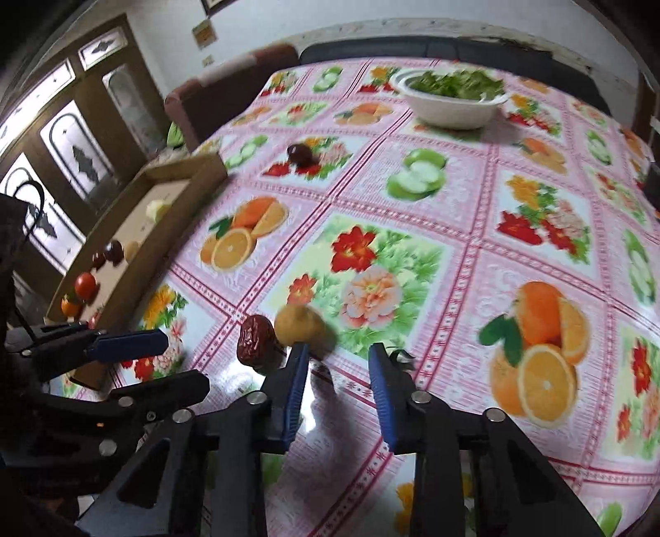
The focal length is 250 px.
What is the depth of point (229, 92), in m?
1.030
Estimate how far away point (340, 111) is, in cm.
32.0
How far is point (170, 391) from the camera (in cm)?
9.2
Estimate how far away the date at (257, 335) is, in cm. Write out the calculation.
Real size ≈ 3.0 cm
Endpoints: (257, 314), (257, 368)
Size in pixels = 368 - 314 = 54 px
Depth = focal length × real size / size in pixels = 250 × 3.0 / 54 = 13.9 cm
